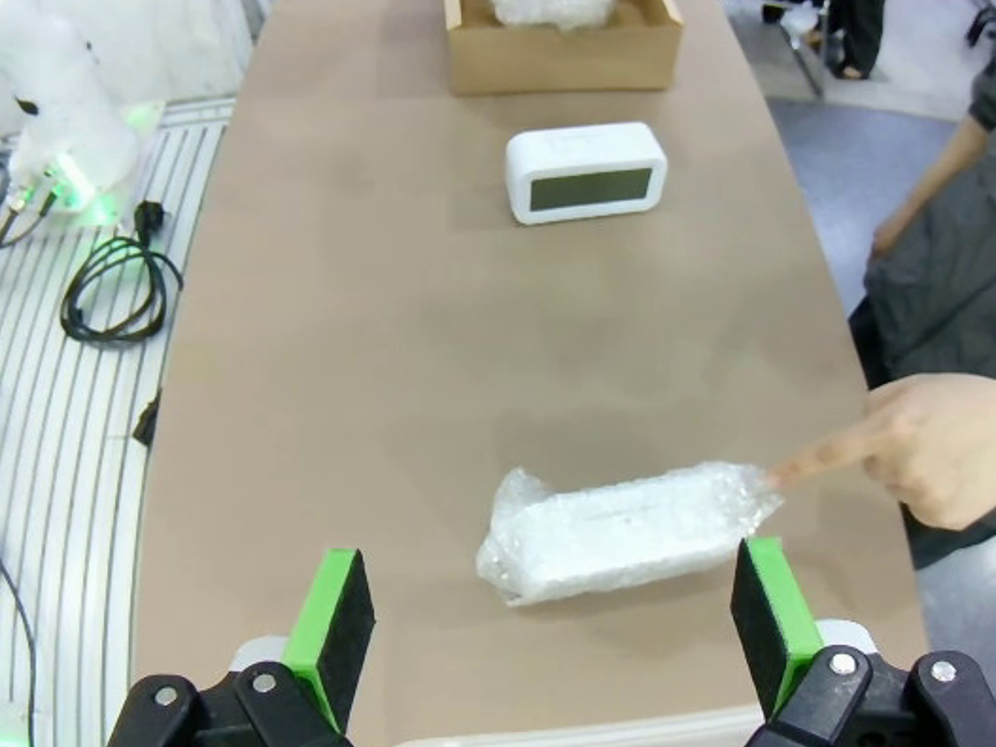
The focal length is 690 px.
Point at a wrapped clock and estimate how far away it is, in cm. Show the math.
Pixel: (626, 532)
Opposite edges: (485, 539), (757, 528)
Apparent span = √((757 − 485)² + (539 − 528)²) = 272 px
Real span ≈ 17.0 cm
Depth = focal length × real span / apparent span = 690 × 17.0 / 272 = 43.1 cm
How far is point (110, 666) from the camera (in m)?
0.518
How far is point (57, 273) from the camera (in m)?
0.721
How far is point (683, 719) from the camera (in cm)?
40.2
